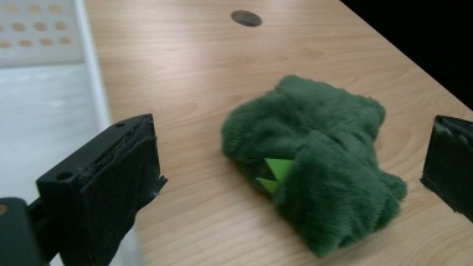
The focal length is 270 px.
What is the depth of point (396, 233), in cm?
22.5
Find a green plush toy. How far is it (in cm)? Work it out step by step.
Location: (317, 163)
Opposite edges: (269, 92), (386, 222)
Size in the image = √((386 - 269)² + (222 - 92)²) = 175 px
Real size ≈ 13.0 cm
Distance from the camera = focal length × real size / size in the image = 270 × 13.0 / 175 = 20.1 cm
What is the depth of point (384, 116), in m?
0.256
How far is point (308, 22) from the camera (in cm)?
46.0
